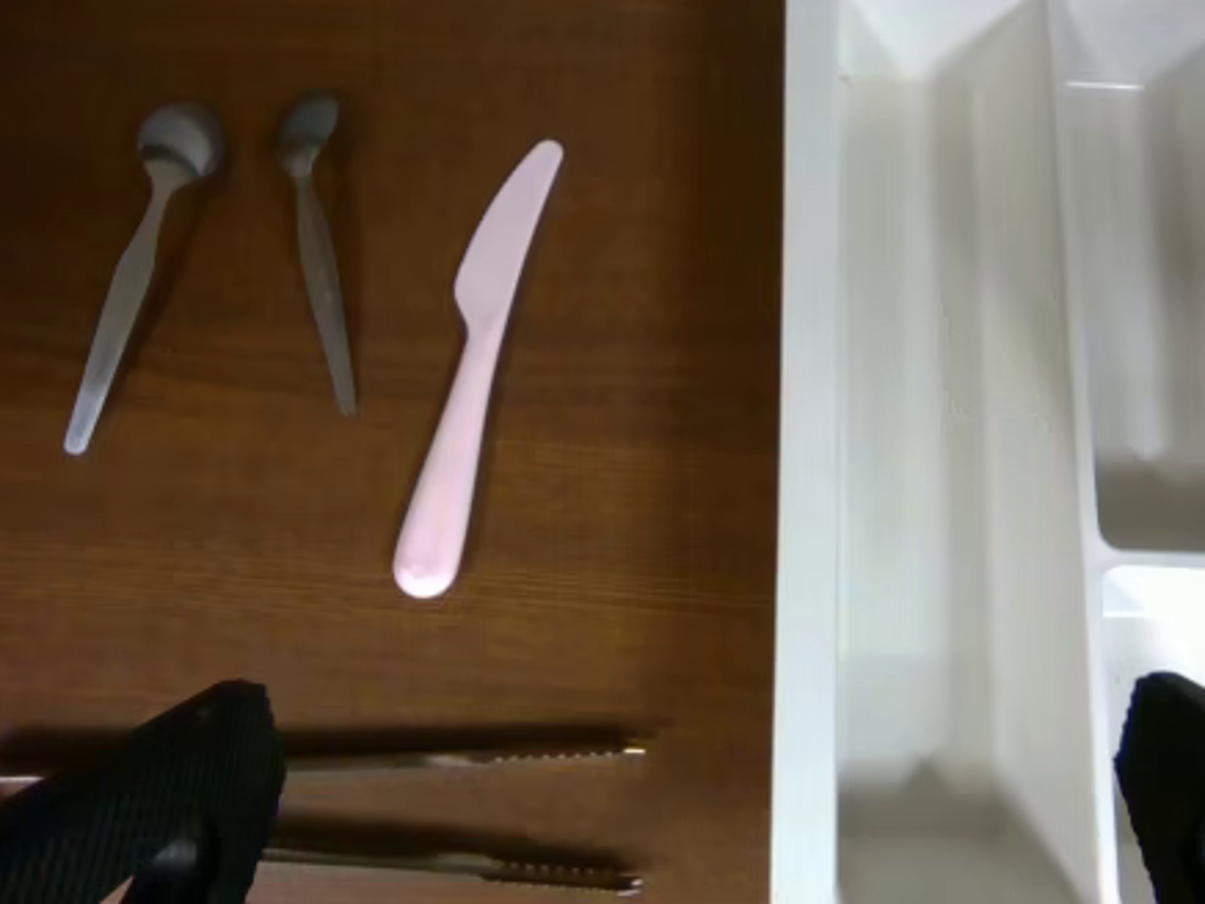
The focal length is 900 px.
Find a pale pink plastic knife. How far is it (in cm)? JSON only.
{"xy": [437, 522], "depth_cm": 30.3}
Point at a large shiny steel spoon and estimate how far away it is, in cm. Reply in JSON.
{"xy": [180, 130], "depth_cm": 33.1}
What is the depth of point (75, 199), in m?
0.332
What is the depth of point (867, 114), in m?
0.346
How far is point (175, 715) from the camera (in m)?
0.082
